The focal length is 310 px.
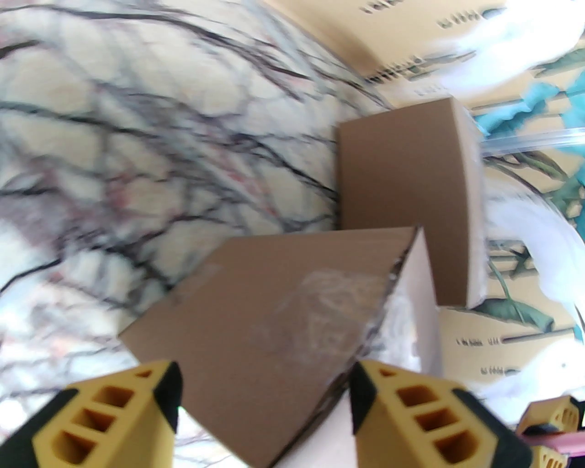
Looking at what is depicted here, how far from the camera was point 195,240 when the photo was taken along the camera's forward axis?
0.795 ft

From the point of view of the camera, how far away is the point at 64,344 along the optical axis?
162 millimetres

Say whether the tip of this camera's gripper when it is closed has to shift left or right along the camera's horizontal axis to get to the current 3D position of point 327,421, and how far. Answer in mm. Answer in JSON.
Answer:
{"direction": "right", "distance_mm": 26}

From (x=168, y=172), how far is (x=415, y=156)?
25.2 centimetres

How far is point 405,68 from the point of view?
45.4 centimetres

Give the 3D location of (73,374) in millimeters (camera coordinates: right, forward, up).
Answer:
(-137, 162, -107)

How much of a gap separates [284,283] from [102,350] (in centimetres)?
14.3

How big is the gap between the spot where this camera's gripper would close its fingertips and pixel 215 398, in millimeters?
25

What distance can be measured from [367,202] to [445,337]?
24.79 inches

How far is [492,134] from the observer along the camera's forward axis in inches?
23.95

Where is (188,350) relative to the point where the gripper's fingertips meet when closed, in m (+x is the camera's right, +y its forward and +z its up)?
(-0.033, 0.045, -0.016)

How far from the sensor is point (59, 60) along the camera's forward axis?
6.42 inches

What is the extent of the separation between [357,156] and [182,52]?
0.233 meters

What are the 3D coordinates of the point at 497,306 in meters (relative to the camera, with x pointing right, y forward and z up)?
(0.619, 0.599, -0.218)

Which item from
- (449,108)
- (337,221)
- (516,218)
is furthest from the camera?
(516,218)

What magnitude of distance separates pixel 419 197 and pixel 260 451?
0.949 ft

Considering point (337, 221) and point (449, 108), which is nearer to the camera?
point (449, 108)

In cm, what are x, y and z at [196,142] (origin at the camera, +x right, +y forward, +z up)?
(-5.8, 24.8, 6.9)

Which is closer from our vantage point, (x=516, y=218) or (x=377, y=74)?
(x=377, y=74)

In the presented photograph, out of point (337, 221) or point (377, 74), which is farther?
point (377, 74)

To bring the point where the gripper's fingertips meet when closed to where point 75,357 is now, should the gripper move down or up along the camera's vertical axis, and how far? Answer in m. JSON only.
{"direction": "down", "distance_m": 0.047}

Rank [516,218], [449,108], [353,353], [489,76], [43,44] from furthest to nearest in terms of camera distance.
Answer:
[516,218], [489,76], [449,108], [43,44], [353,353]

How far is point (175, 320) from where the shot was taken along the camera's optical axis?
0.174 m

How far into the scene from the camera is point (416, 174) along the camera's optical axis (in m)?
0.297

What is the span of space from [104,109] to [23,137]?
69 mm

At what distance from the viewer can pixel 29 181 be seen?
0.155 m

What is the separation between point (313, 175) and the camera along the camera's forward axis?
1.145 feet
